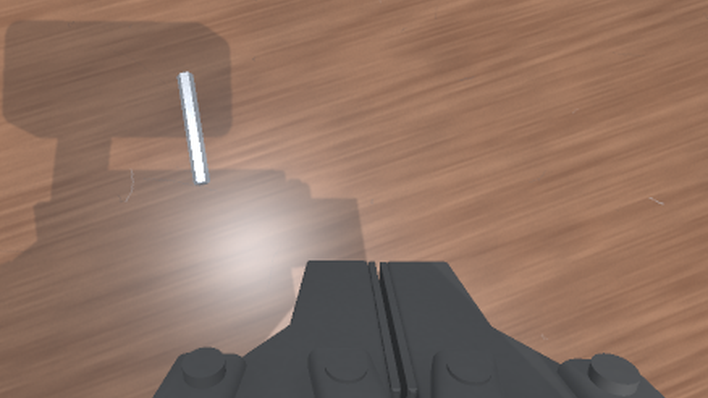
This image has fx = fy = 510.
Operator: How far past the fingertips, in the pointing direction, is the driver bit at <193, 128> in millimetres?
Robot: Estimated 101mm.
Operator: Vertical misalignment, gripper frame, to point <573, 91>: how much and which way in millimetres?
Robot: Approximately 2mm up.
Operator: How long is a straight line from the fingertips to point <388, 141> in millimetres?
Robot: The gap is 113mm.
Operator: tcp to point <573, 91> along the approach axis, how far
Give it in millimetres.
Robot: 129mm in the pointing direction.
